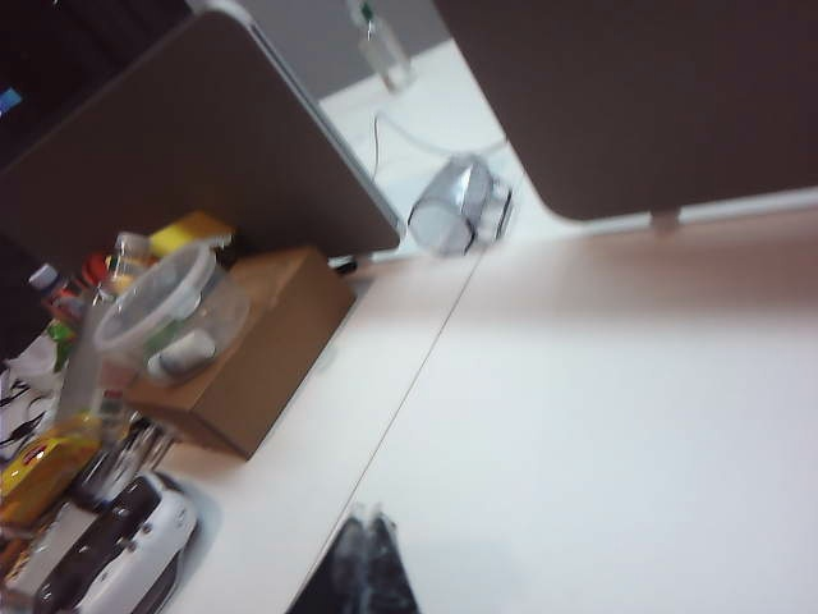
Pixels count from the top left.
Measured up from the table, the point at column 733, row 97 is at 13 cm.
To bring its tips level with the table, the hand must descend 28 cm.
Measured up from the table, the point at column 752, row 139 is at 9 cm.
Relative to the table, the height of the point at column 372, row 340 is 0 cm.
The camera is 35 cm above the table.
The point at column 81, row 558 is 6 cm above the table.
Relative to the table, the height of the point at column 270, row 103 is 25 cm.
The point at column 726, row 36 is 17 cm above the table.
